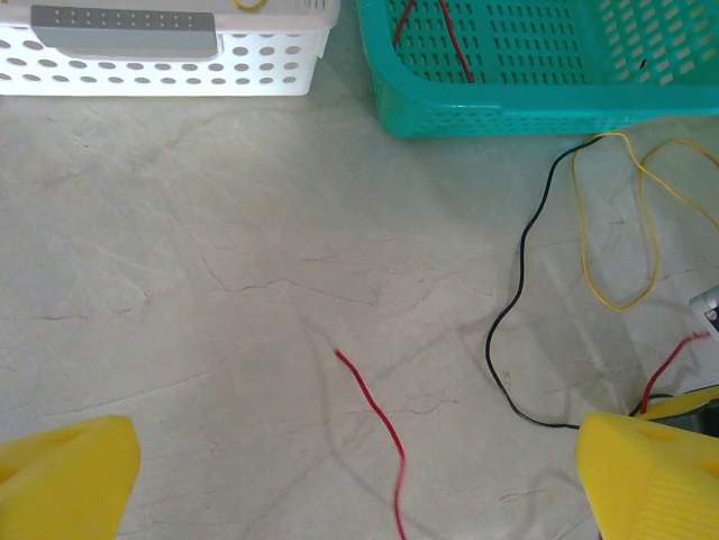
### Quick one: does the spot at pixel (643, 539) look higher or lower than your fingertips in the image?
Lower

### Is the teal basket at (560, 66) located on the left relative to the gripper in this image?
No

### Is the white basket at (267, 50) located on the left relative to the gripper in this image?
Yes

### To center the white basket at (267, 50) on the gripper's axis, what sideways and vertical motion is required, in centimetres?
Left 4.7 cm / up 7.6 cm

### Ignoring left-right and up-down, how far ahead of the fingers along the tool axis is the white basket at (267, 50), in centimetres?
20.2 cm

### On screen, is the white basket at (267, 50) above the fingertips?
Yes

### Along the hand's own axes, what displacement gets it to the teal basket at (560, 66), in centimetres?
Right 16.6 cm / up 6.6 cm / forward 31.7 cm

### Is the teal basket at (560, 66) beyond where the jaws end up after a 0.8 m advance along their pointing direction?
No

